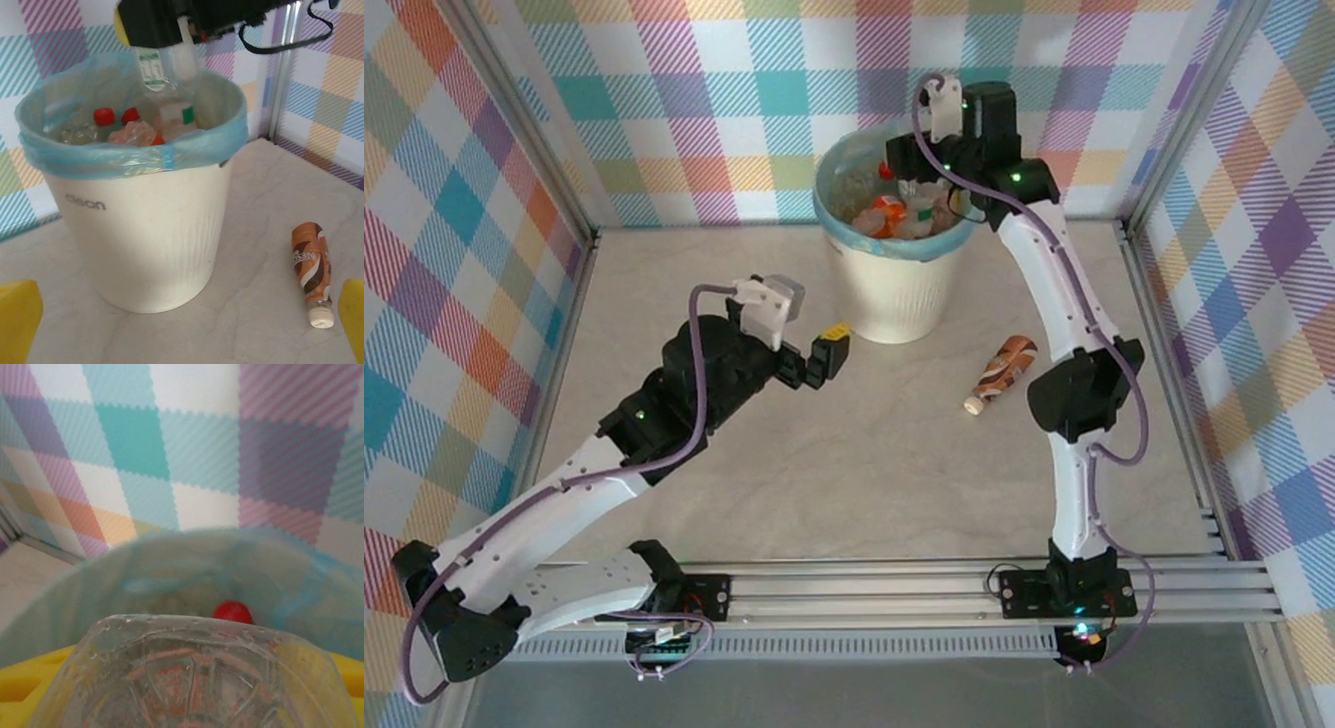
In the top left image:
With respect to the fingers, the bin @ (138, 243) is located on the left.
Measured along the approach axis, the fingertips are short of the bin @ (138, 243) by 21.6 centimeters.
